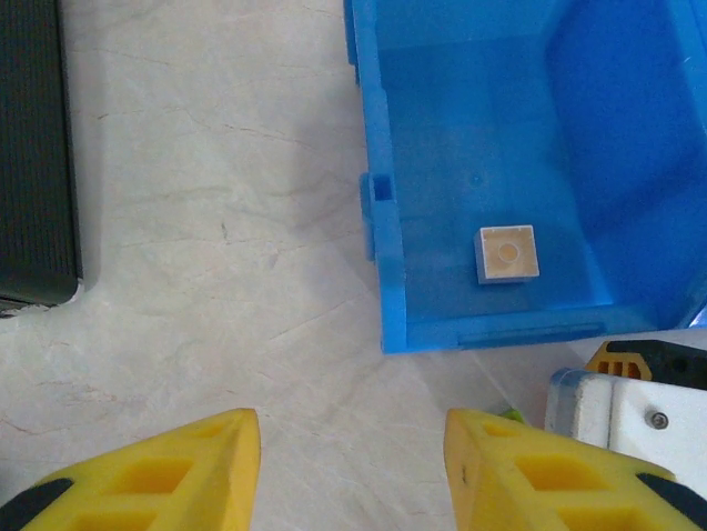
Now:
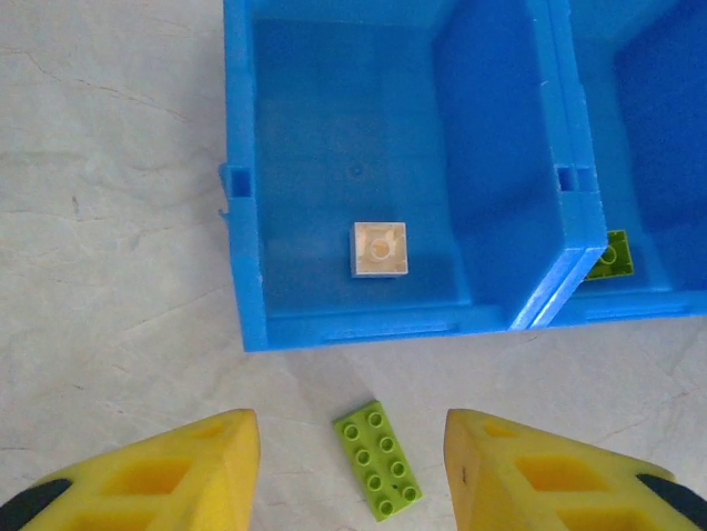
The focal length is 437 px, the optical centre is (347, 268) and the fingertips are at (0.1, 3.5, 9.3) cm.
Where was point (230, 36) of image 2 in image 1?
[363, 59]
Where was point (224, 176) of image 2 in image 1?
[366, 183]
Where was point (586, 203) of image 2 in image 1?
out of view
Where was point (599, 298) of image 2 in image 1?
out of view
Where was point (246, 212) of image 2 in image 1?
[389, 214]
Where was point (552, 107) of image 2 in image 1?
[701, 82]
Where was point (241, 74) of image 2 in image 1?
[376, 91]
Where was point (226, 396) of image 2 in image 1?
[361, 402]
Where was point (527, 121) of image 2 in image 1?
[669, 103]
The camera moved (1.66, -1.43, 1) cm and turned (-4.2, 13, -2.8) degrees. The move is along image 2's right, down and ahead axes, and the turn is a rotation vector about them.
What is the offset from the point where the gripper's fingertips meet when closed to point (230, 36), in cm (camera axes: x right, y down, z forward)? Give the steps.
Same point in image 1: (363, 59)
Lens distortion: small
Corrected for the turn = (363, 59) rotated by (4.2, -13, 2.8) degrees = (273, 13)
Shift in x = 273 - 230 = 43 px
Pixels from centre = 273 - 347 = -74 px
Depth = (focal length * move right - pixels from centre * move ahead) / shift = (437 * 1.66 - (-74) * 1) / 43 = (725.42 - (-74)) / 43 = 799.42 / 43 = 18.6 cm
Right of the camera ~ -5.1 cm
Down from the camera ~ -10.0 cm
From the fingertips = (right, down, depth) - fingertips = (-5.1, -10.0, 18.6) - (0.1, 3.5, 9.3) = (-5.2, -13.5, 9.3) cm
If I closed now, would that point be between the fingertips? no
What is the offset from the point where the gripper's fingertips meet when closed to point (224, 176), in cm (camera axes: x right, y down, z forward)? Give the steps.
Same point in image 1: (366, 183)
Lens distortion: small
Corrected for the turn = (366, 183) rotated by (4.2, -13, 2.8) degrees = (271, 146)
Shift in x = 271 - 224 = 47 px
Pixels from centre = 271 - 347 = -76 px
Depth = (focal length * move right - pixels from centre * move ahead) / shift = (437 * 1.66 - (-76) * 1) / 47 = (725.42 - (-76)) / 47 = 801.42 / 47 = 17.1 cm
Right of the camera = (x - centre x) * depth / focal length = (224 - 347) * 17.1 / 437 = -4.8 cm
Down from the camera = (y - centre y) * depth / focal length = (176 - 268) * 17.1 / 437 = -3.6 cm
From the fingertips = (right, down, depth) - fingertips = (-4.8, -3.6, 17.1) - (0.1, 3.5, 9.3) = (-4.9, -7.1, 7.8) cm
If I closed now, would that point be between the fingertips? no
